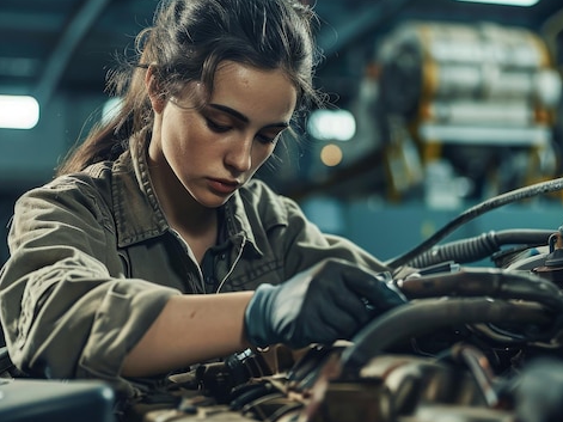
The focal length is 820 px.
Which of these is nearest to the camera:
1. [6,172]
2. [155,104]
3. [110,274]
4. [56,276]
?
[56,276]

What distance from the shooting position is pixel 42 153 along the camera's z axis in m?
10.3

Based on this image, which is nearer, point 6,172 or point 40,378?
point 40,378

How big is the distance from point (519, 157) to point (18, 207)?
14.9ft

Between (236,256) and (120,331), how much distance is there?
573 millimetres

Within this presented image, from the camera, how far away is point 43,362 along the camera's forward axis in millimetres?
960

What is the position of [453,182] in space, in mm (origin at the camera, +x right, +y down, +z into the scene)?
(1148, -191, 5438)

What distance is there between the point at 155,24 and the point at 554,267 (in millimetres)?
940

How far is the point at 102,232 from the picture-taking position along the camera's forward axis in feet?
4.20

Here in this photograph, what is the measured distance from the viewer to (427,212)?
399cm

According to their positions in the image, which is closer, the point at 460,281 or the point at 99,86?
the point at 460,281

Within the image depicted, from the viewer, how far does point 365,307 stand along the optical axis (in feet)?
2.89

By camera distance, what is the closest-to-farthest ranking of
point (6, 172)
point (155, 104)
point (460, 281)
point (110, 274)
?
point (460, 281), point (110, 274), point (155, 104), point (6, 172)

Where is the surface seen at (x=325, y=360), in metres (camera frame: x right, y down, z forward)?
(0.05, 0.16, 0.89)

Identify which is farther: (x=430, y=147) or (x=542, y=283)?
(x=430, y=147)

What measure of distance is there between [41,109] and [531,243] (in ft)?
30.9

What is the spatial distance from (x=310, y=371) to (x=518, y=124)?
4.67 m

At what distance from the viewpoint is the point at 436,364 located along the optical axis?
70 centimetres

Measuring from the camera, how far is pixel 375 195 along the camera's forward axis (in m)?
6.96

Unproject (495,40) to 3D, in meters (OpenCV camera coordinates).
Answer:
(1.37, -1.09, 5.24)

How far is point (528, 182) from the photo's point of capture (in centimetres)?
526

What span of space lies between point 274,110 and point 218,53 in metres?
0.14

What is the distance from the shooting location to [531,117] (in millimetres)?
5264
